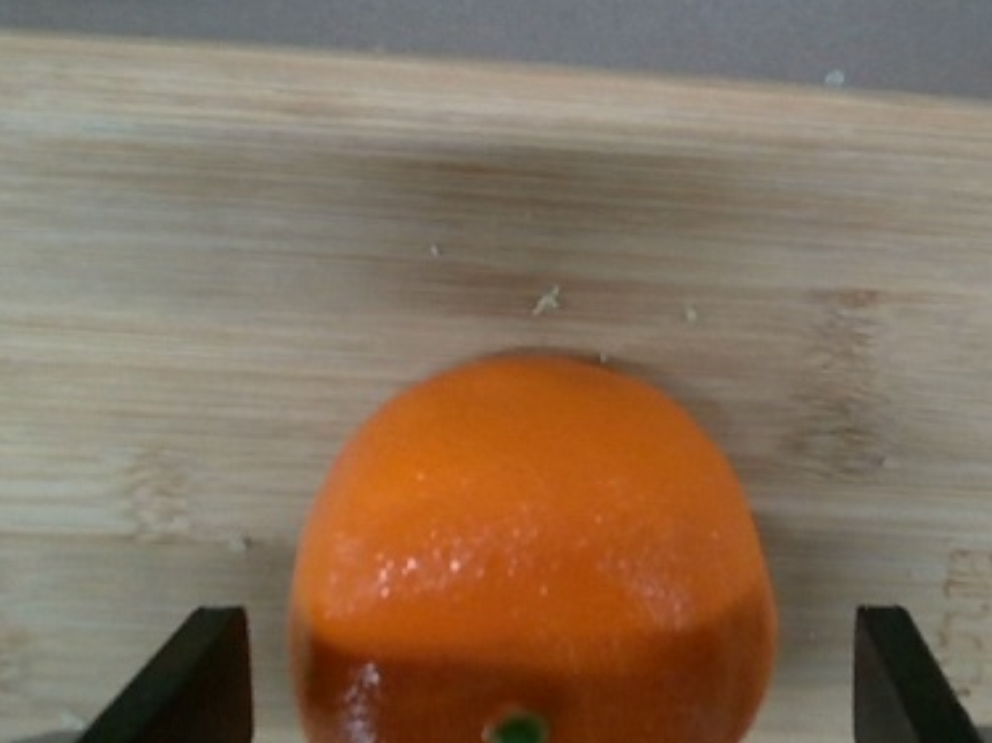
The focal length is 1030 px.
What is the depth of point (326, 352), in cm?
18.1
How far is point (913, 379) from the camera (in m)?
0.19
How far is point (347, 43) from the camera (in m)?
0.19
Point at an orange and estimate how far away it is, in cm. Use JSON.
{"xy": [533, 614], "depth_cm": 13.5}
